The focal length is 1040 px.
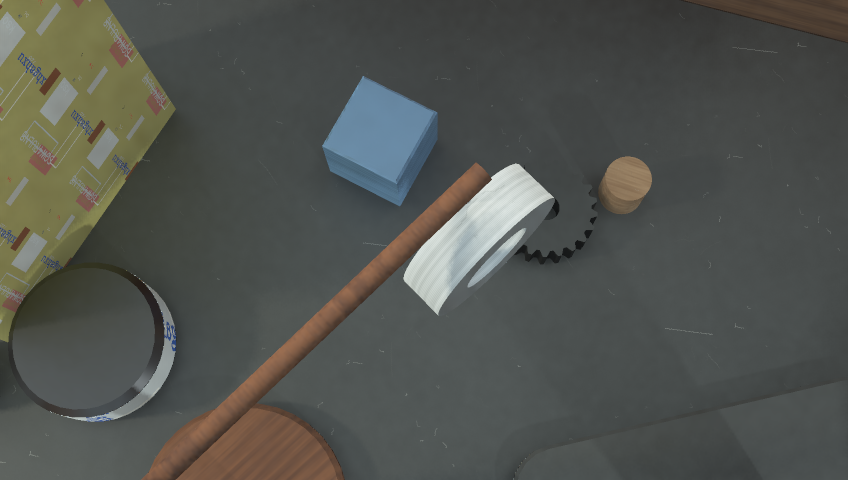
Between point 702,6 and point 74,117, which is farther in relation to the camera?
point 702,6

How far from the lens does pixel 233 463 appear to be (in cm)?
56.6

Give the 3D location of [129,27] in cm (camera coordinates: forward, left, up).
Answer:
(64.6, 18.2, 13.1)

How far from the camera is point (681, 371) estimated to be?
1.932 feet

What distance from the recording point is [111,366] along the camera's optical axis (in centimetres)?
55.9

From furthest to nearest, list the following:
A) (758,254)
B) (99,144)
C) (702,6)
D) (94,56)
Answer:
(702,6)
(758,254)
(99,144)
(94,56)

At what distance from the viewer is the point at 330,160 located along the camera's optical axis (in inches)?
23.49

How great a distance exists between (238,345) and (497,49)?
0.236 meters

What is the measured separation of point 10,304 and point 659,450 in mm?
363

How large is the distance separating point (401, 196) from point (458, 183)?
9.67 inches

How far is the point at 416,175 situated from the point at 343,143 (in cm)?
5.8

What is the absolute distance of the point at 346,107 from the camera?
58.1 cm

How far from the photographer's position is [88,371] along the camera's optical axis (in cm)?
55.8

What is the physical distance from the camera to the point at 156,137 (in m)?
0.628

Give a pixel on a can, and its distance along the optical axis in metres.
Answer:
(91, 342), 0.562 metres

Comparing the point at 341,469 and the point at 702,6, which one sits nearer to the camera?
the point at 341,469

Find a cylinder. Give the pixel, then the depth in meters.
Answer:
(624, 185), 0.587 meters

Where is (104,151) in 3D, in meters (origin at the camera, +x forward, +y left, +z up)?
(0.577, 0.176, 0.049)

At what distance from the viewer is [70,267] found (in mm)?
575
